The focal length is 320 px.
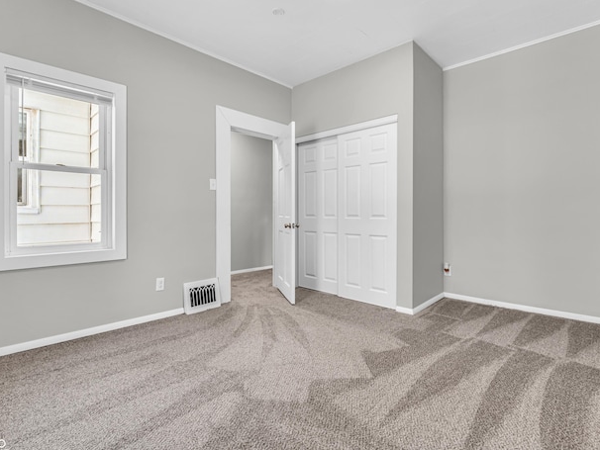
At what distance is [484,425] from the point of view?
155 centimetres

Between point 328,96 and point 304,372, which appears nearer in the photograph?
point 304,372

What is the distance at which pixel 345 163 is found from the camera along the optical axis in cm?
380

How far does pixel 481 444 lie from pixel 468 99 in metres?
3.43

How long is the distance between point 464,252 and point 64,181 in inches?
159

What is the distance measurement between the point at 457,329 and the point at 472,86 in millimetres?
2653

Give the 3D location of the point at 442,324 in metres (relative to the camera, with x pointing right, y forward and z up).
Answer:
(1.29, 2.95, -0.91)

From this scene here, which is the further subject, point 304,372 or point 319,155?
point 319,155

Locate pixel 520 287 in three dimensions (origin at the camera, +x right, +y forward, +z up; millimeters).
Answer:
(2293, 3375, -649)

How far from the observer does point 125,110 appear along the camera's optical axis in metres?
2.77

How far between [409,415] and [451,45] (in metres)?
3.41

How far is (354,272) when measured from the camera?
376cm

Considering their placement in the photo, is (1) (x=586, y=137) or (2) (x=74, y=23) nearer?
(2) (x=74, y=23)

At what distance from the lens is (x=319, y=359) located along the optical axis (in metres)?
2.24

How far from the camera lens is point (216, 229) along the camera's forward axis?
346 centimetres

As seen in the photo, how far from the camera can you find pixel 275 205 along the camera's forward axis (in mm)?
4273

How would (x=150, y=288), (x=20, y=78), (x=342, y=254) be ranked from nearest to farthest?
(x=20, y=78)
(x=150, y=288)
(x=342, y=254)

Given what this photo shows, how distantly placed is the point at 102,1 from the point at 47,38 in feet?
1.73

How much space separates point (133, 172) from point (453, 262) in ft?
11.7

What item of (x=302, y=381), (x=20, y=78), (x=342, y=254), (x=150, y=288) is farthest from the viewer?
(x=342, y=254)

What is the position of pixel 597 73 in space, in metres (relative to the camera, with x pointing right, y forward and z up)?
(2.70, 2.93, 1.38)

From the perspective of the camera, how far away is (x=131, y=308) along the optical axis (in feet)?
9.34

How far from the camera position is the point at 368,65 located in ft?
11.4
